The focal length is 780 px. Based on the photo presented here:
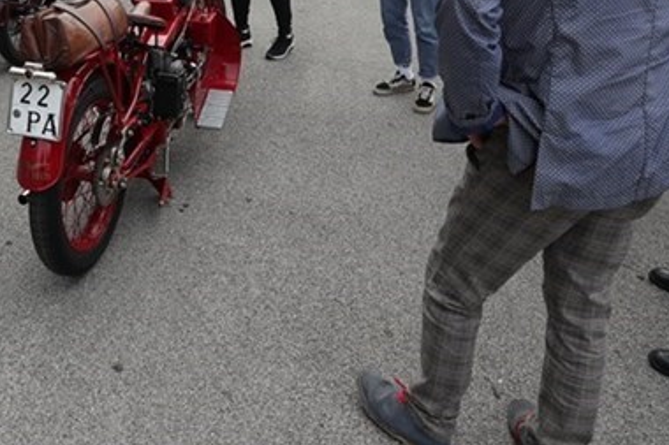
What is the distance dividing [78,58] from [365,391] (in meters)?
1.50

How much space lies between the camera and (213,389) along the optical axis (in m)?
2.63

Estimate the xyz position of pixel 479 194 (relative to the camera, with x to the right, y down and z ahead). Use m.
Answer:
(0.36, -0.08, 2.12)

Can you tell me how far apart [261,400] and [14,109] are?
4.30 feet

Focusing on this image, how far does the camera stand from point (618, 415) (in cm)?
278

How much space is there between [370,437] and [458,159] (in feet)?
7.65

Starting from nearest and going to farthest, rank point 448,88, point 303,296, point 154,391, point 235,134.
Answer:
point 448,88 → point 154,391 → point 303,296 → point 235,134

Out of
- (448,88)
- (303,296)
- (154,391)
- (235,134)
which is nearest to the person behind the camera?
(448,88)

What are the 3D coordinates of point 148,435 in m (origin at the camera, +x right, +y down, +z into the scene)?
(-0.57, 0.65, 2.40)

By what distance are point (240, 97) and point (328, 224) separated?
70.0 inches

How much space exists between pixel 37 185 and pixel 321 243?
4.54ft

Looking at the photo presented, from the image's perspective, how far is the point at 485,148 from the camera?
81.4 inches

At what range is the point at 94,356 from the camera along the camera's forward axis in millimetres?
2692

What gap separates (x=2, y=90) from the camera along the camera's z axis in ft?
16.6

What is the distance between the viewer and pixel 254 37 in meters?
6.58

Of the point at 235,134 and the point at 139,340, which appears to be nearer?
the point at 139,340

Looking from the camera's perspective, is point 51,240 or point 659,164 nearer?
point 659,164

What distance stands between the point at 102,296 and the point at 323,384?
0.94 m

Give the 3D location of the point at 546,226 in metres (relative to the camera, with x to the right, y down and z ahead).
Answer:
(0.50, 0.00, 2.07)

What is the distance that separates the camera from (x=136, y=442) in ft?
7.77

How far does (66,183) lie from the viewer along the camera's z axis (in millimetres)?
2916

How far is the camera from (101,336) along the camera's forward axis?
2.79m

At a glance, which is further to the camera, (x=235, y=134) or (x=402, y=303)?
(x=235, y=134)
